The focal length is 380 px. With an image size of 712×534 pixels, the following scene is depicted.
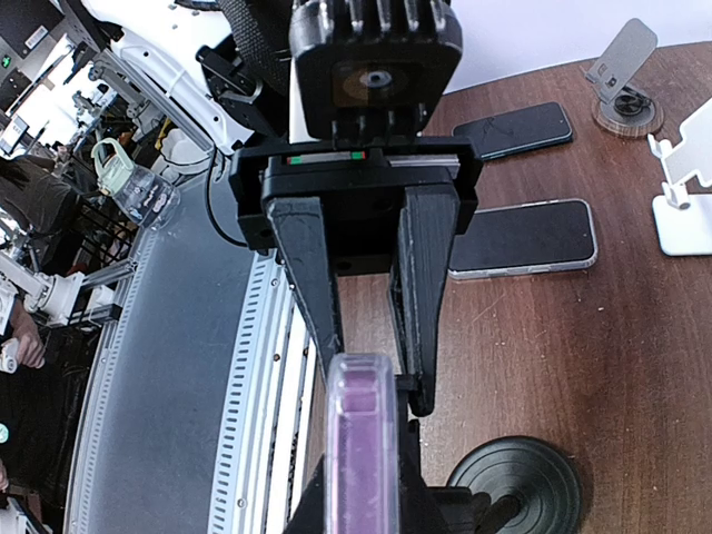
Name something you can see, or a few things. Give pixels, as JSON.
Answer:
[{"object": "phone", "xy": [362, 444]}]

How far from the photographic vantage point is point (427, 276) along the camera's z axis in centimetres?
12.6

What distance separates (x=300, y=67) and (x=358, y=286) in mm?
355

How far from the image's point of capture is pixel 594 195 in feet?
1.092

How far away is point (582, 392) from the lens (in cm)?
25.9

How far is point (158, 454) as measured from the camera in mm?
432

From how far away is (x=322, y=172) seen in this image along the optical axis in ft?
0.436

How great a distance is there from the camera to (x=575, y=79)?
0.414m

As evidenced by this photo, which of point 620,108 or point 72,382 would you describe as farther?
point 72,382

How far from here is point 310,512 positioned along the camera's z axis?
0.200 ft

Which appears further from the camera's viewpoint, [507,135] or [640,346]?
[507,135]

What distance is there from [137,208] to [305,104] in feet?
2.471

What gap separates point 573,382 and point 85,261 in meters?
3.467

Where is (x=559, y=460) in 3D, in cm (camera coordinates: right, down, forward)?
(15.1, 14.9, 23.5)

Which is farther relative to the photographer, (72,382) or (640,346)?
(72,382)

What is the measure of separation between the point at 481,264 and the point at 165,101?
618 mm

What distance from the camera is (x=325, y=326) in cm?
12.0

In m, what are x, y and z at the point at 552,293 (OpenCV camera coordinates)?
(0.172, 0.026, 0.311)
